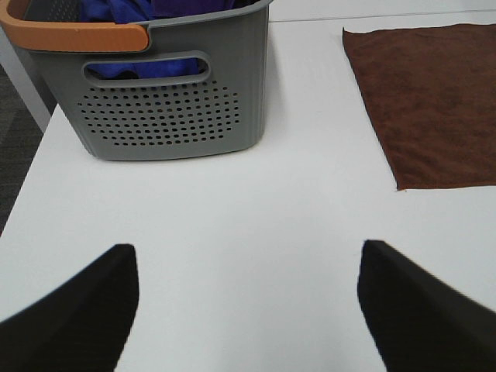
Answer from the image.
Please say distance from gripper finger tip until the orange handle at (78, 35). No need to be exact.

roughly 0.29 meters

